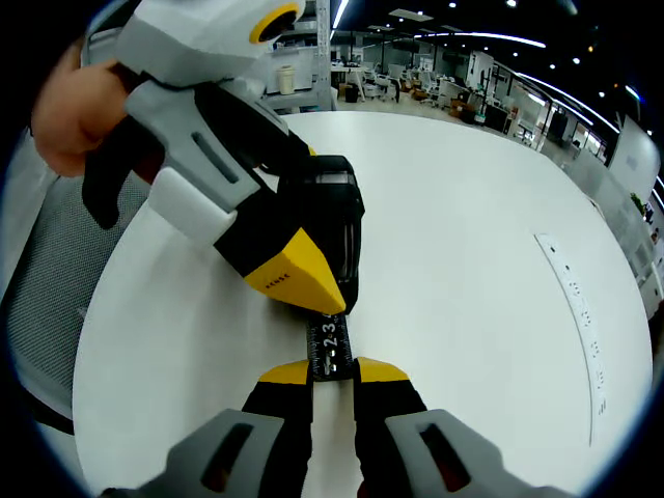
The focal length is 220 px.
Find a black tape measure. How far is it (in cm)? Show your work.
Pixel: (328, 344)
Edges: (307, 348), (350, 345)
Size in the image = √((350 − 307)² + (348 − 345)²) = 43 px
Real size ≈ 2.4 cm
Depth = focal length × real size ÷ size in the image = 220 × 2.4 ÷ 43 = 12.3 cm
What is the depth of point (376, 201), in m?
0.227
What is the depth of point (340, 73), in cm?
313.0
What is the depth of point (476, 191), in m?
0.251
